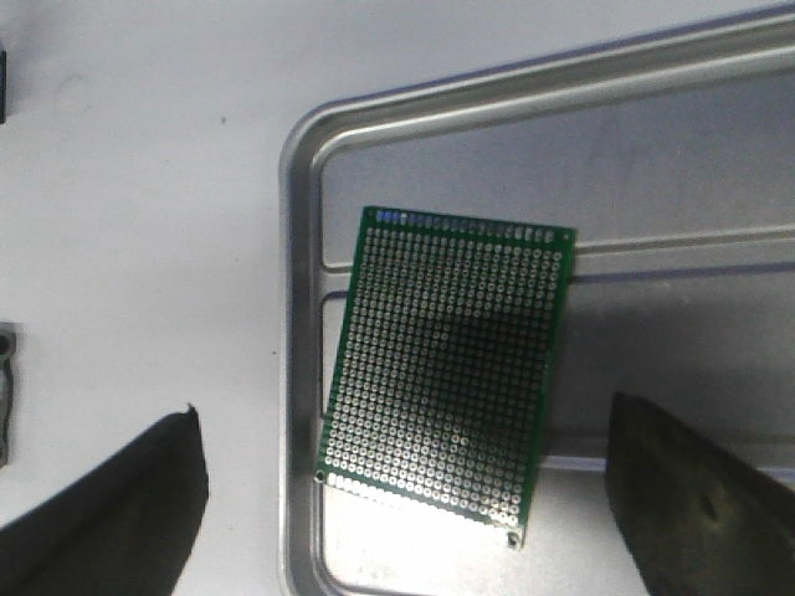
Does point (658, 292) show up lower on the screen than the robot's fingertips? No
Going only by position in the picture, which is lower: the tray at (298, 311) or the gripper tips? The gripper tips
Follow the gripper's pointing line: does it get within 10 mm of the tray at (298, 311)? No
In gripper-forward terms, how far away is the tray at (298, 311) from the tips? 70 mm
